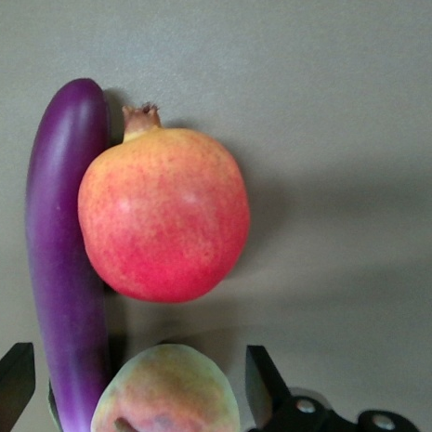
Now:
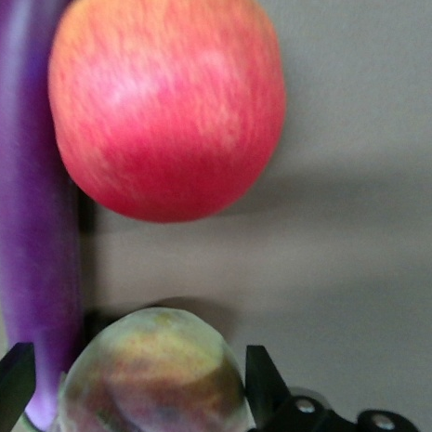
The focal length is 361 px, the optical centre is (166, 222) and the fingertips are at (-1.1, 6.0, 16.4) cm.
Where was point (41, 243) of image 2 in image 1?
[80, 310]
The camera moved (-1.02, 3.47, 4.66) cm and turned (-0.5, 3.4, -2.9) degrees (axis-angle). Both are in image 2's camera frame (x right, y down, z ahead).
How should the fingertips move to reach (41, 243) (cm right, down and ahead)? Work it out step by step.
Same point in image 1: (80, 310)
Lens distortion: small
Without the rotation = (80, 310) rotated by (0.5, -3.4, 2.9) degrees = (53, 303)
Parallax in y = 303 − 243 = 60 px
Pixels from centre = 303 − 222 = 81 px
Depth = (focal length × move down − pixels from centre × move ahead) ÷ parallax = (361 × 3.47 − 81 × 4.66) ÷ 60 = (1252.67 − 377.46) ÷ 60 = 875.21 ÷ 60 = 14.6 cm
Right of the camera = (x − centre x) × depth ÷ focal length = (41 − 166) × 14.6 ÷ 361 = -5.1 cm
Down from the camera = (y − centre y) × depth ÷ focal length = (243 − 222) × 14.6 ÷ 361 = 0.8 cm
From the fingertips = (right, down, depth) − fingertips = (-5.1, 0.8, 14.6) − (-1.1, 6.0, 16.4) = (-4.0, -5.2, -1.8) cm
Would closing now pinch that exact spot? no
